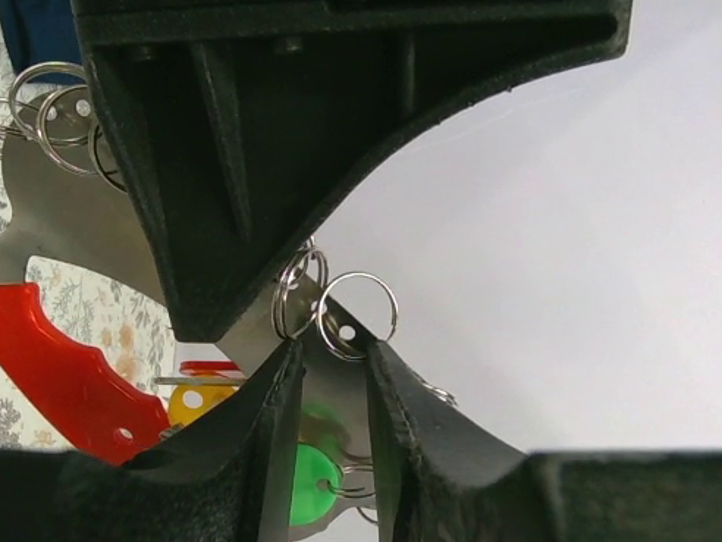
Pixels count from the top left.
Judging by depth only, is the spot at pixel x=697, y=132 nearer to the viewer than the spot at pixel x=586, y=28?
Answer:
no
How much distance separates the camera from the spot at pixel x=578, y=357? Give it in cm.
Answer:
roughly 69.8 centimetres
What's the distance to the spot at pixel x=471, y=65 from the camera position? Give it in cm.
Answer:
roughly 10.8 centimetres
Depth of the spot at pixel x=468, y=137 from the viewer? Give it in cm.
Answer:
roughly 81.9 centimetres
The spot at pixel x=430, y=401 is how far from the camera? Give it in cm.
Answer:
roughly 10.0 centimetres
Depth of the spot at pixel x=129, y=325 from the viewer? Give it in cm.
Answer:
roughly 68.3 centimetres
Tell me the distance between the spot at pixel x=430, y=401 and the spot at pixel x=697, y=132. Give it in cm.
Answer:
roughly 80.1 centimetres
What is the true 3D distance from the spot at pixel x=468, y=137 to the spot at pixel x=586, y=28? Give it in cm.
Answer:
roughly 74.3 centimetres
